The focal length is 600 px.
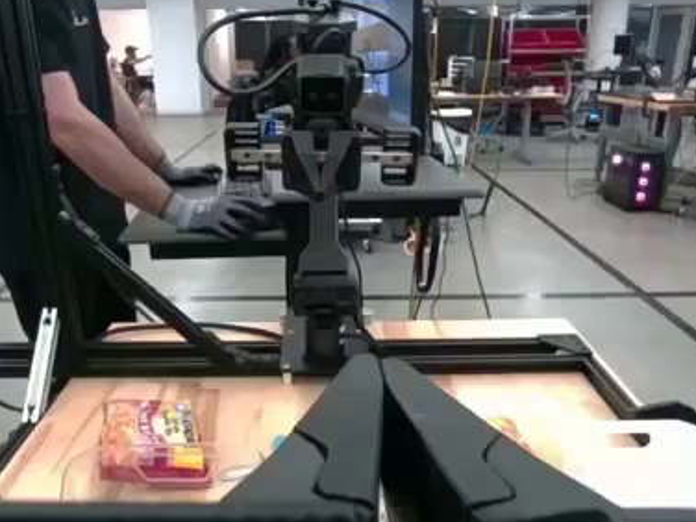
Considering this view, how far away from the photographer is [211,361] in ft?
2.76

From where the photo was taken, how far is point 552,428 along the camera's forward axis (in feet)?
2.42

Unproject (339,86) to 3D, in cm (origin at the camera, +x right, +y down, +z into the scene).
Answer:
(-0.8, -15.8, 55.0)

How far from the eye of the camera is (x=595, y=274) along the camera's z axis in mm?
3619

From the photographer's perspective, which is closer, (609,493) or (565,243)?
(609,493)

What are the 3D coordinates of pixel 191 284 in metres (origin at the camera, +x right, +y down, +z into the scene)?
(-0.856, 0.128, 3.256)

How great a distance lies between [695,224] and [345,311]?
454.0 centimetres

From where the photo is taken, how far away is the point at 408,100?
1143 millimetres

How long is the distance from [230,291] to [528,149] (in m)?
3.83

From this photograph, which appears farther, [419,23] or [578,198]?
[578,198]

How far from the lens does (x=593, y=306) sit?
3215 millimetres

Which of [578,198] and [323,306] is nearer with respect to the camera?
[323,306]

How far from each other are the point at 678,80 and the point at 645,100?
1.480ft

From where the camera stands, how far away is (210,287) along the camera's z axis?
10.517ft

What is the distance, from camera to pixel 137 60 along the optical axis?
17.119 feet

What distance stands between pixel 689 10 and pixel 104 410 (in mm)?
5771

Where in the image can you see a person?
[52,93]

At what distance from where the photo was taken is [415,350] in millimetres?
891
